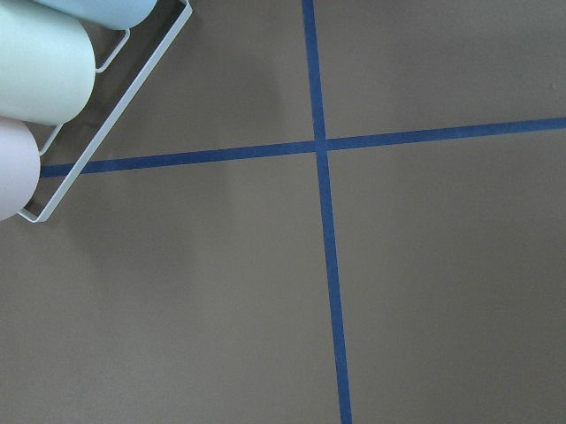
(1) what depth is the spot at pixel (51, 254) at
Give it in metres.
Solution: Close to 0.356 m.
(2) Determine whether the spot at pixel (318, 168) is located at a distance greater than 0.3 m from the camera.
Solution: yes
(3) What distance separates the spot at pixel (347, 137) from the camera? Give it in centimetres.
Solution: 35.6 cm or so.
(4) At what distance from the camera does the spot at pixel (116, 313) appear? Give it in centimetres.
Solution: Roughly 35.9 cm.
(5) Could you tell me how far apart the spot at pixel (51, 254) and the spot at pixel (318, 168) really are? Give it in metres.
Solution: Straight line: 0.244 m.
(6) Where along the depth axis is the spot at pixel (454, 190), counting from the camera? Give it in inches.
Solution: Roughly 14.1 in from the viewpoint.
